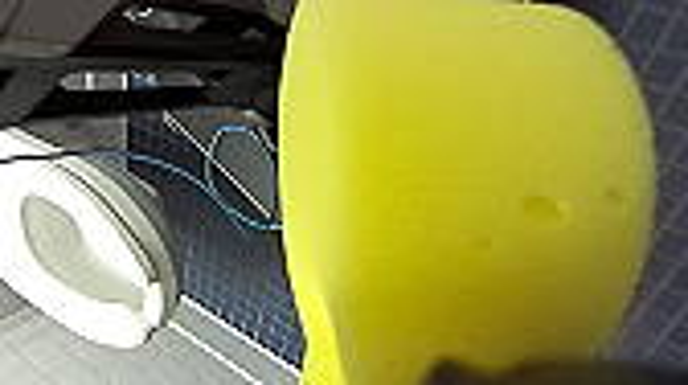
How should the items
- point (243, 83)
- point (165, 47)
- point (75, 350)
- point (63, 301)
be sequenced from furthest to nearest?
point (75, 350) > point (63, 301) > point (243, 83) > point (165, 47)

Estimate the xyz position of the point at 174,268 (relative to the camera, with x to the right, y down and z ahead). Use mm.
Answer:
(-299, 136, 666)

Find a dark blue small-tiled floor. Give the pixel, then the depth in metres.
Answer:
(235, 272), 1.110 metres

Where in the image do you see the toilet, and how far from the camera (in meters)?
[83,255], 0.888 meters

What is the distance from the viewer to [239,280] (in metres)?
1.115

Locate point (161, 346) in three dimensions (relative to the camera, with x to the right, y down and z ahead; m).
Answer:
(-0.528, 0.461, 1.091)

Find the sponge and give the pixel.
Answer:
(473, 194)

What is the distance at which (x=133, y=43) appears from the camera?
20.7 cm

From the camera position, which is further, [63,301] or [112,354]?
[112,354]

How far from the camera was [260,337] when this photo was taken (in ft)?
3.780

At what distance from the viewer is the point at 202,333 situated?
115.4cm

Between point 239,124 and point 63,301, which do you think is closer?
point 239,124

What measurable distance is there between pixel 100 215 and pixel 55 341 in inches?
27.14

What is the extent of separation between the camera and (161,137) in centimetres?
101.0

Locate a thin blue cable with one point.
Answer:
(239, 174)

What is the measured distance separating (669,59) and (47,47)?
75.8 cm

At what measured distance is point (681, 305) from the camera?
0.612 m

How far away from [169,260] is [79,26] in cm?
55.3

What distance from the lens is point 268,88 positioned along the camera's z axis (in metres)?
0.427

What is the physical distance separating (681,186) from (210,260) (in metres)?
1.137

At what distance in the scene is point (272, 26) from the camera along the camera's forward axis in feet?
1.106
